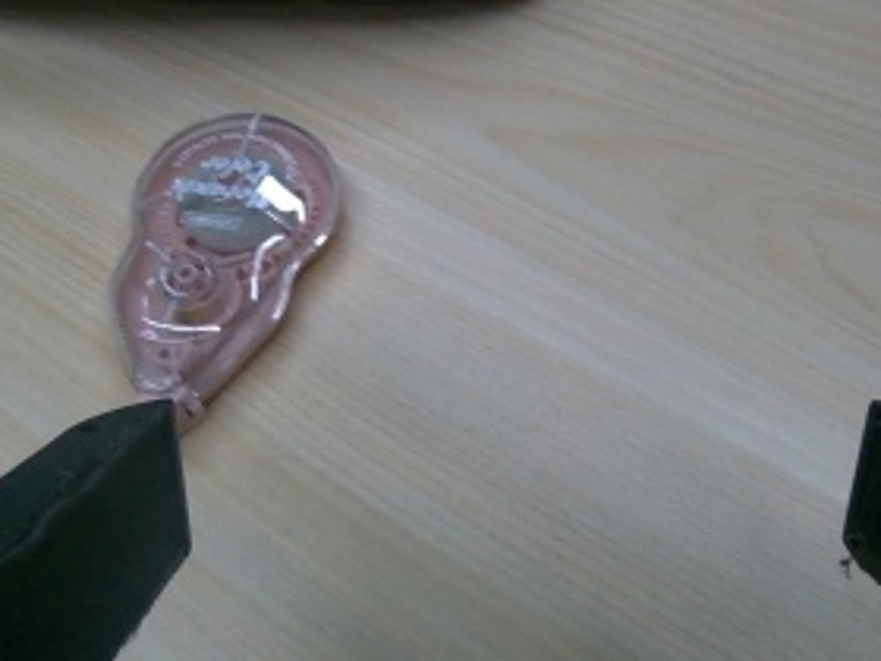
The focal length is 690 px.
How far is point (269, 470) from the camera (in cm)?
14.6
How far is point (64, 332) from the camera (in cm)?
16.3
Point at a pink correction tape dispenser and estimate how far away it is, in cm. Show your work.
Pixel: (237, 203)
Opposite edges: (136, 218), (287, 302)
Size in pixels = √((287 - 136)² + (302 - 218)²) = 173 px
Real size ≈ 4.3 cm
Distance from the camera = focal length · real size / size in pixels = 690 · 4.3 / 173 = 17.2 cm
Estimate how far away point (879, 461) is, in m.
0.081
